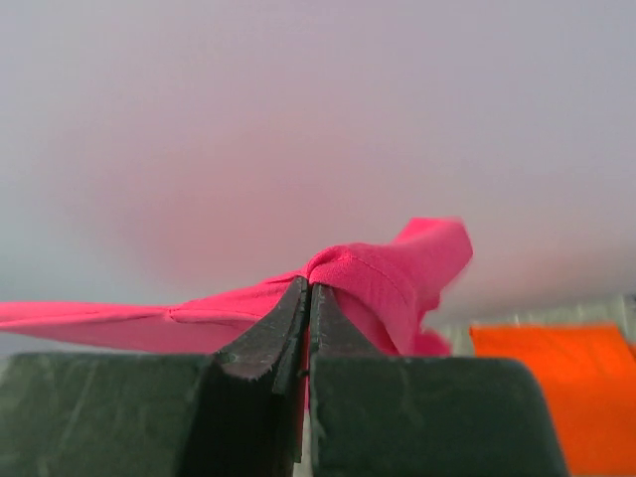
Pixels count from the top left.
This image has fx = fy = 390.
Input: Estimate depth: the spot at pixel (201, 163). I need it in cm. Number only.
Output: 49.7
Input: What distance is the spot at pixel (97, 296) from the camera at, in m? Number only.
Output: 0.725
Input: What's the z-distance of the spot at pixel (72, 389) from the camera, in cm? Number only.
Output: 3.2
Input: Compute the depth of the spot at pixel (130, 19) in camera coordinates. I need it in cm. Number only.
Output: 37.5
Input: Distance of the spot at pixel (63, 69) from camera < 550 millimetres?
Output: yes
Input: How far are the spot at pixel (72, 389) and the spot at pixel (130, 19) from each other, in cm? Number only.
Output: 44.3
